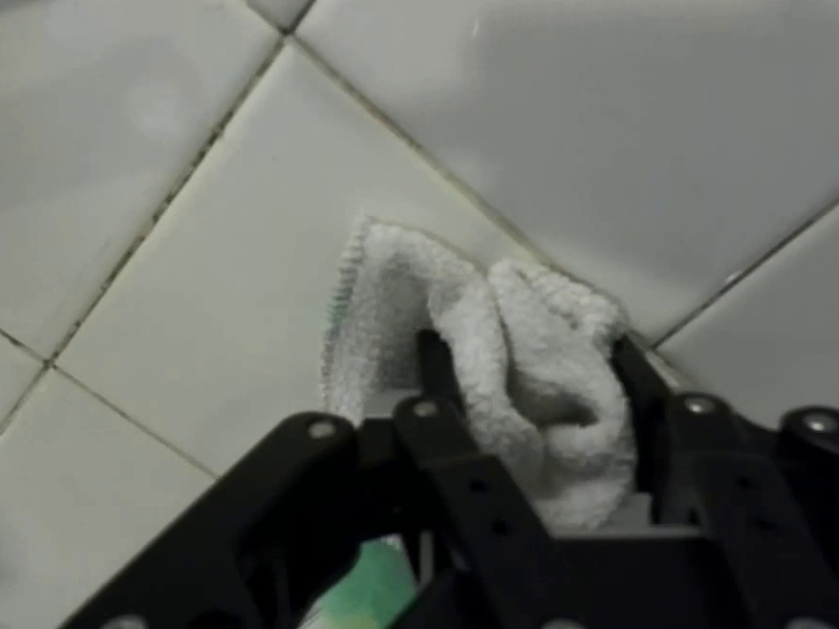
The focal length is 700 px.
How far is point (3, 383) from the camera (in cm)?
19.6
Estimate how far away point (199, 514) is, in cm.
9.8
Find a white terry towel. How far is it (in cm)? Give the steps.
Location: (528, 326)
Opposite edges: (338, 284), (633, 442)
Span in pixels = sqrt((633 - 338)^2 + (442 - 284)^2) = 335 px
Real span: about 7.3 cm
Depth = focal length * real span / span in pixels = 700 * 7.3 / 335 = 15.3 cm
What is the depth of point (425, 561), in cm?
10.7
